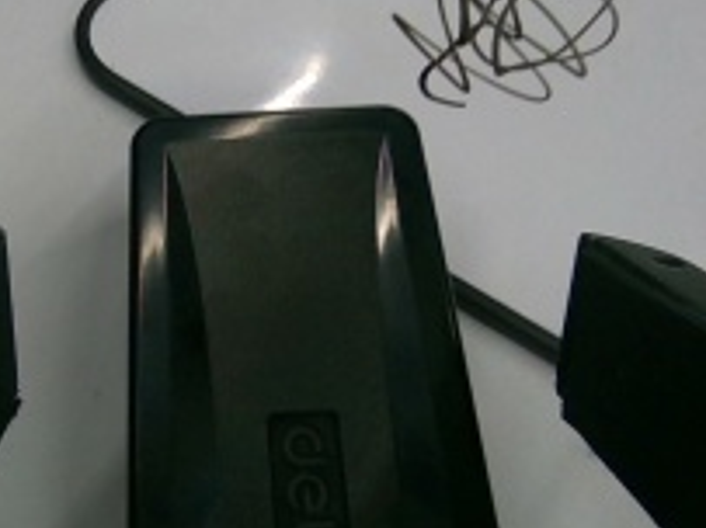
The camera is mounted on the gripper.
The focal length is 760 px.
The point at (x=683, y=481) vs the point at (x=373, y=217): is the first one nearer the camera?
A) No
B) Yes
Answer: B)
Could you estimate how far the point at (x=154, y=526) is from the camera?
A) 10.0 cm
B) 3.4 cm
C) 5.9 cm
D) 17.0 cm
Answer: A)
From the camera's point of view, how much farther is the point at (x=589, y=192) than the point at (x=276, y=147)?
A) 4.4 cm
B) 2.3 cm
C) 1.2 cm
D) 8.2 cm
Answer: A)
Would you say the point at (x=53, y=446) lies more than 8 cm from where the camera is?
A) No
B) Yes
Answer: B)
